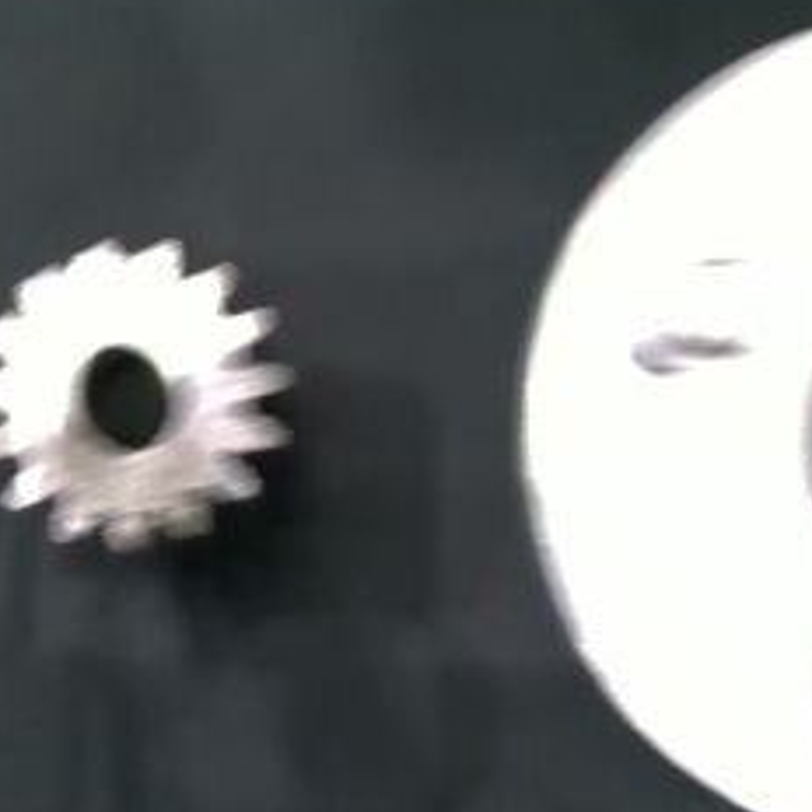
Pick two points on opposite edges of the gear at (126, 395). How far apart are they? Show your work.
Actual span ≈ 4.2 cm
Opposite edges: (62, 267), (195, 533)
Span in the image = √((195 − 62)² + (533 − 267)²) = 297 px
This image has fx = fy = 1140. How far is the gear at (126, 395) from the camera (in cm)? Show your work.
Depth = focal length × actual span / span in the image = 1140 × 4.2 / 297 = 16.1 cm
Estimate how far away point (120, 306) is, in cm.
15.9
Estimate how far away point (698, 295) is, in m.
0.177
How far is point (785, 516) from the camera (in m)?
0.181
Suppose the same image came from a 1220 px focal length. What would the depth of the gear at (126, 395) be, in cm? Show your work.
Depth = focal length × actual span / span in the image = 1220 × 4.2 / 297 = 17.3 cm
